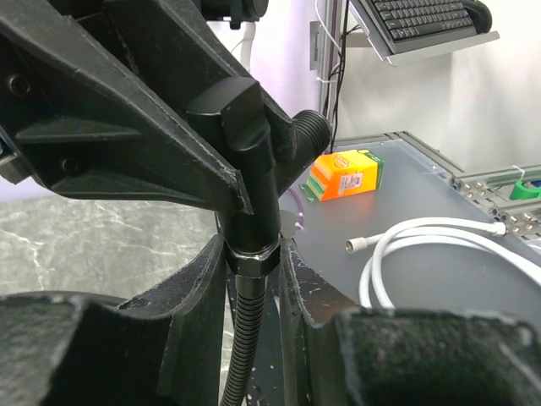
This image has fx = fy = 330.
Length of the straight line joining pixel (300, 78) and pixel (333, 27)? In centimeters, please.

~13 cm

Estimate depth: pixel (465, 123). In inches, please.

~42 in

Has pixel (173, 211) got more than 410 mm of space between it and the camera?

yes

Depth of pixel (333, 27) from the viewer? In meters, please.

~0.70 m

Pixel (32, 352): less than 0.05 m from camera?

yes

